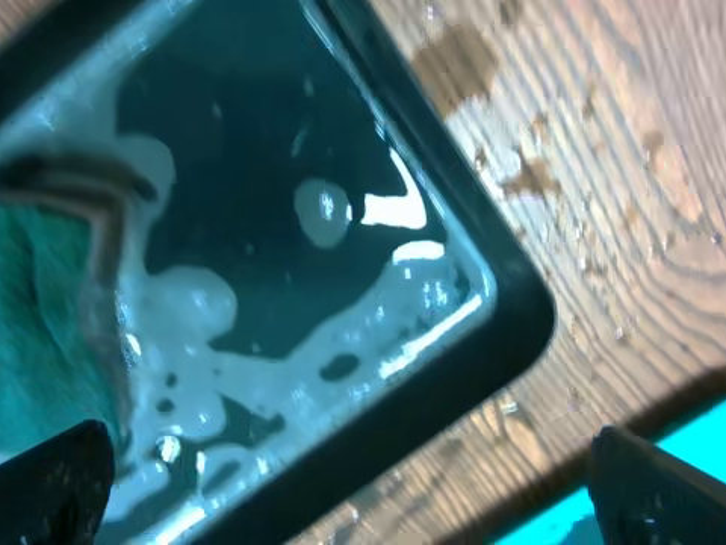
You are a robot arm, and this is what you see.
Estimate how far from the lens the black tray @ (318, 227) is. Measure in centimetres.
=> 19.3
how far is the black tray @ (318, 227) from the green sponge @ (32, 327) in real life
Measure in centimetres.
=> 10.9
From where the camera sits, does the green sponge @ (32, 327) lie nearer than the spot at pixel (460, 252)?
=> Yes
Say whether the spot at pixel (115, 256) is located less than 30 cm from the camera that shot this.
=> Yes
